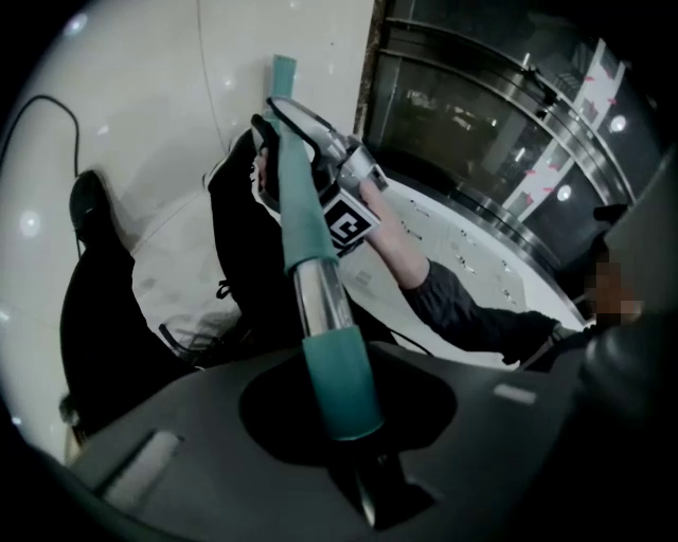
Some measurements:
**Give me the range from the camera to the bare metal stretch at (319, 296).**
8.0 centimeters

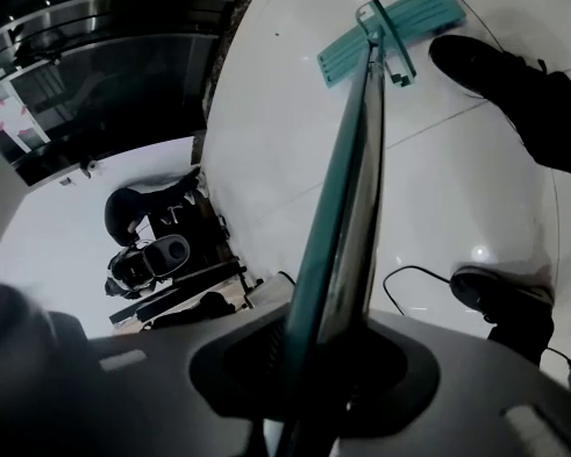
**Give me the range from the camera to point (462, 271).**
32.1 centimeters

